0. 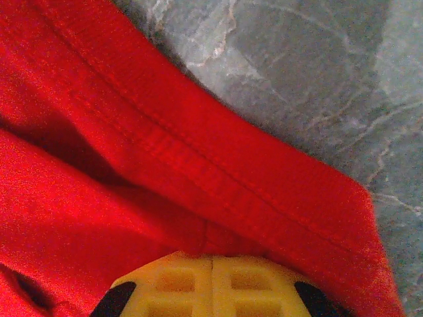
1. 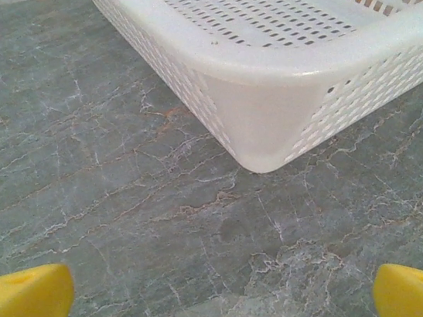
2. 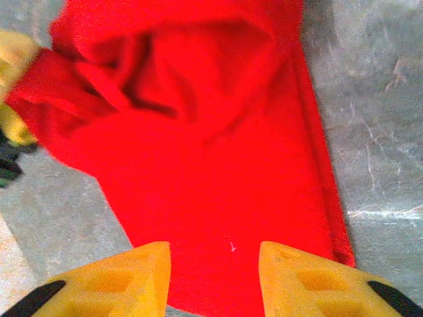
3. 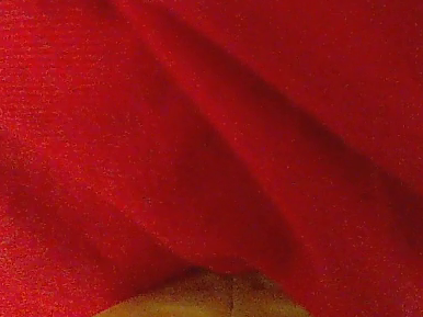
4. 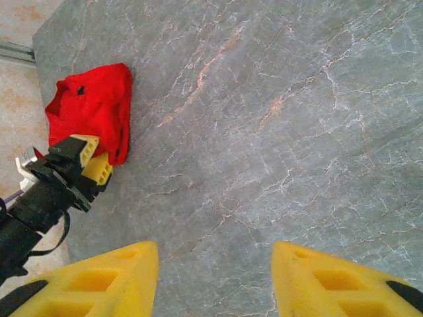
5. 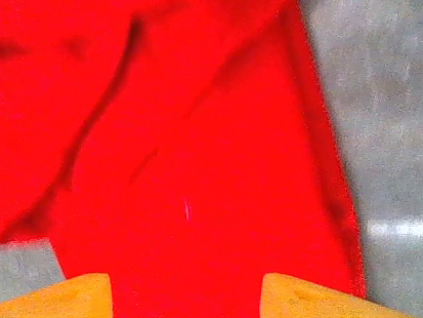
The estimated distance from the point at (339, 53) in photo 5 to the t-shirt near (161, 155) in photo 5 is 88 mm.
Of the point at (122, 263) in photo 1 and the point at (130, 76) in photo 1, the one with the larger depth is the point at (130, 76) in photo 1.
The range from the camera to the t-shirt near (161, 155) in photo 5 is 186 mm.
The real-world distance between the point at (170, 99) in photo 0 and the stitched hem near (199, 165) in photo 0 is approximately 18 mm.
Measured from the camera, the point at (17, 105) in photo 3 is 64 mm away.
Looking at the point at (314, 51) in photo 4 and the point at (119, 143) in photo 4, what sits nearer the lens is the point at (314, 51) in photo 4.
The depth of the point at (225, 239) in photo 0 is 75 mm.
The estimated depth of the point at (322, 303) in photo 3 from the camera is 65 mm.
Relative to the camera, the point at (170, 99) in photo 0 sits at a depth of 66 mm.
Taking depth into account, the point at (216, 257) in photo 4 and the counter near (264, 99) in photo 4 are 215 mm apart.
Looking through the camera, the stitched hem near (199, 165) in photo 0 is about 67 mm away.
